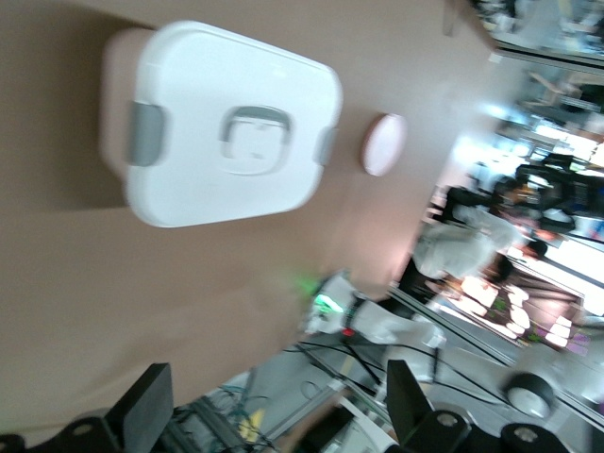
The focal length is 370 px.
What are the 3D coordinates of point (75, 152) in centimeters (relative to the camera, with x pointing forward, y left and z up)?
(47.9, 30.4, 10.3)

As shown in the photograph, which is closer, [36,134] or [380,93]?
[36,134]

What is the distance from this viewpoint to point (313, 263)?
1098 mm

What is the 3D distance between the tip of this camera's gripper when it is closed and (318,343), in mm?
1298

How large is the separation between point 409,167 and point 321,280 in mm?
506

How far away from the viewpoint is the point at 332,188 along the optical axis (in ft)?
3.223

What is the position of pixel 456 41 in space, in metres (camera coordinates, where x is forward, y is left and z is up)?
(1.120, -0.467, 0.585)

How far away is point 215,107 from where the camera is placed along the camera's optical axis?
1.406 ft

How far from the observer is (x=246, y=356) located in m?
1.055

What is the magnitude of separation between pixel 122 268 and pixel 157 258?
0.206 ft

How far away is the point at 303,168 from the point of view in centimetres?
59.6

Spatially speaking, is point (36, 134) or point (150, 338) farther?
point (150, 338)

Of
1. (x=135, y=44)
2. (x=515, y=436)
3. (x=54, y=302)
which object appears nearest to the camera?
(x=515, y=436)

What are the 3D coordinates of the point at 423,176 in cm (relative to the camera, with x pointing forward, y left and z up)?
(141.6, -45.9, 21.2)

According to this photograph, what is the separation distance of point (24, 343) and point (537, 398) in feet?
3.595

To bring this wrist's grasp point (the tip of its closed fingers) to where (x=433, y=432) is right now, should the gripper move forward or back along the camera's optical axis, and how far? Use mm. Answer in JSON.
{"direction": "back", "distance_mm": 65}

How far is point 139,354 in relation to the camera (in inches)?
28.72

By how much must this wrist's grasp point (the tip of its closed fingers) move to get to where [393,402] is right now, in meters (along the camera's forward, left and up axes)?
(-0.025, -0.044, -0.003)

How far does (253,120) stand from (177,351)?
0.579m

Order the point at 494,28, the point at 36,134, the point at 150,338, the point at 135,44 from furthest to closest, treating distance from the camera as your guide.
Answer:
the point at 494,28, the point at 150,338, the point at 36,134, the point at 135,44

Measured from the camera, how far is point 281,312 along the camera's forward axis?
109.1 cm

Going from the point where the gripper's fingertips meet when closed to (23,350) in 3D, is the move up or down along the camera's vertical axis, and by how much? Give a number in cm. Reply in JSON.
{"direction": "down", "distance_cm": 11.8}

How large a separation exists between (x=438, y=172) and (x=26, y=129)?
4.609 feet

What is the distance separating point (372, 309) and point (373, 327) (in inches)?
2.41

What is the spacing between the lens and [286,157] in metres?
0.556

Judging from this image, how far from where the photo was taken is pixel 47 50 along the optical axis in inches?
16.17
